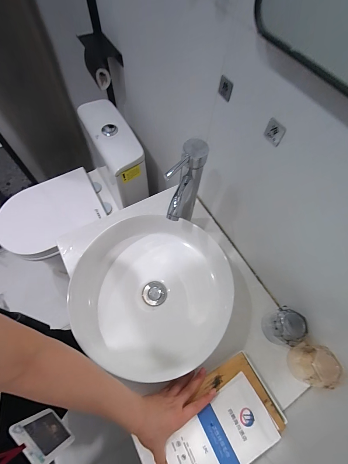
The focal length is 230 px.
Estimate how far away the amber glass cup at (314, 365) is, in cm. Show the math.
Edge pixels: (288, 366), (342, 366)
Real size: about 11.9 cm
Size in the image = 342 - 288 = 54 px
Distance from the camera = focal length * real size / size in the image = 230 * 11.9 / 54 = 50.7 cm
